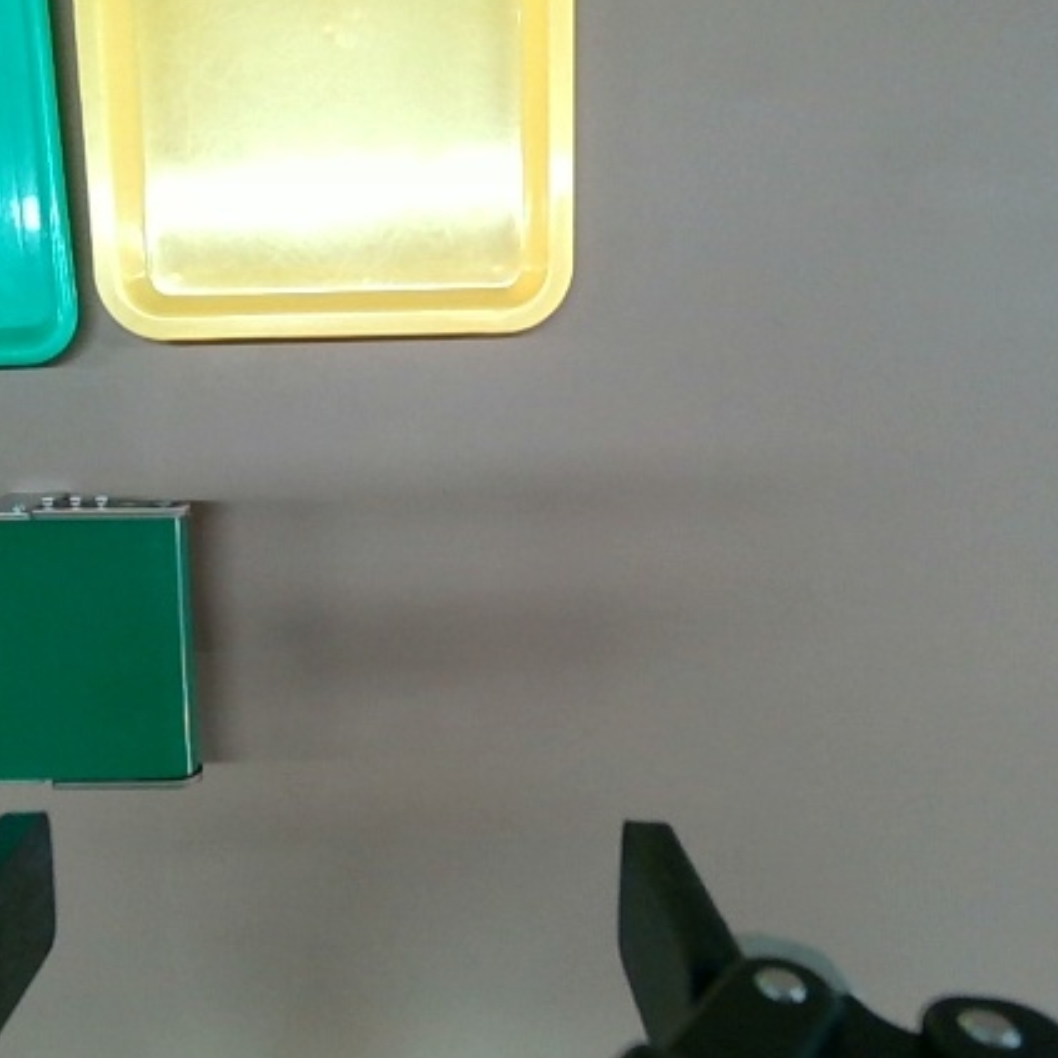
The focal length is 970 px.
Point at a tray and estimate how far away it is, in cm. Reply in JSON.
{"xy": [328, 76], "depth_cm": 54.1}
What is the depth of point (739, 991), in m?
0.103
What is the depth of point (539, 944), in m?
0.636
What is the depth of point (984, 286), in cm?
56.6
